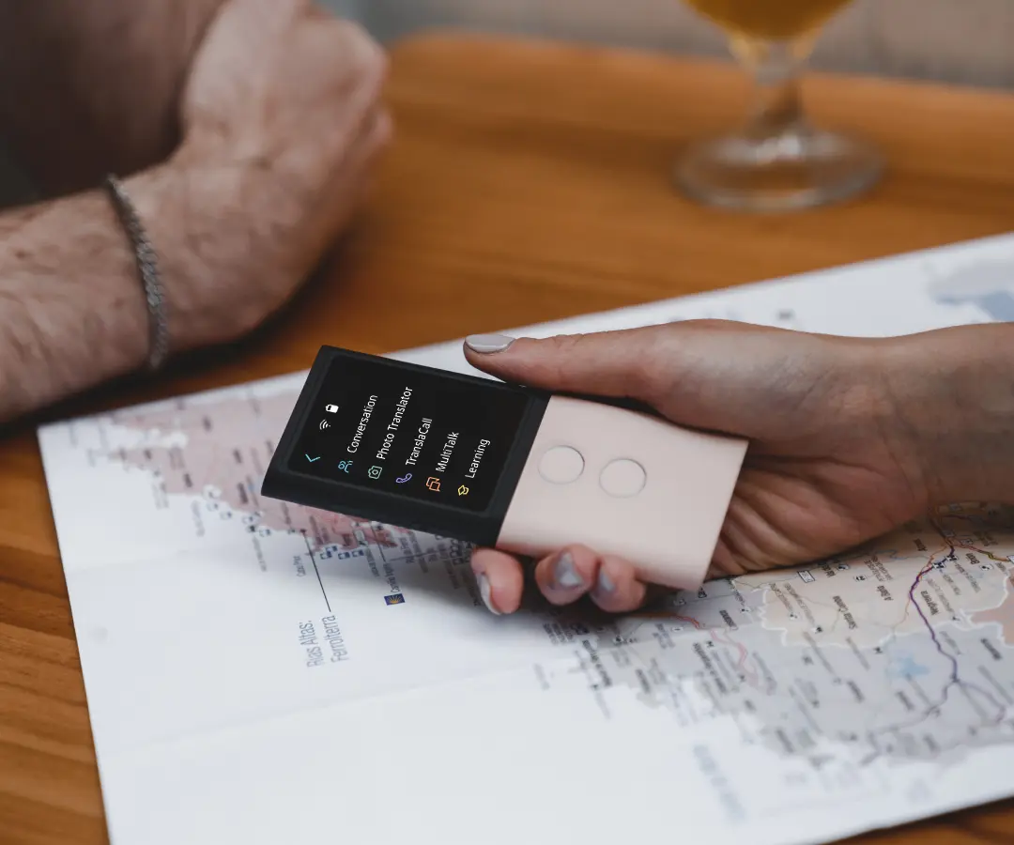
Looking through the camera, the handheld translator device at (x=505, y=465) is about 46.5 cm away.
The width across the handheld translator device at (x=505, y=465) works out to 4.2 cm.
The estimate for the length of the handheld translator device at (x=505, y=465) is 11.8 cm.
